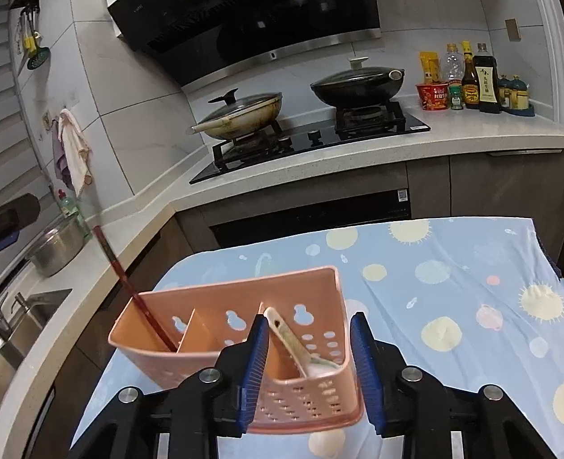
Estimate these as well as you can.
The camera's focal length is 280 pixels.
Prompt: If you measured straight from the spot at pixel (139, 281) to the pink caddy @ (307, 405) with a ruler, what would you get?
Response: 59.2 cm

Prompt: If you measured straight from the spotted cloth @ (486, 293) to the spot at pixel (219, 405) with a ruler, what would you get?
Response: 32.9 cm

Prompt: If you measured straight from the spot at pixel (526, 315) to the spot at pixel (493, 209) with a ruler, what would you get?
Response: 55.6 cm

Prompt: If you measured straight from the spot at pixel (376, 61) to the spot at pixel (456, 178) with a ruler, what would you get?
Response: 67.3 cm

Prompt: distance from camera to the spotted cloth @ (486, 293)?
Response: 26.1 cm

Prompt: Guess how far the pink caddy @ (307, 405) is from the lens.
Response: 18.1 cm

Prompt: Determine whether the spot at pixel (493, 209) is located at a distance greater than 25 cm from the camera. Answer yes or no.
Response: Yes

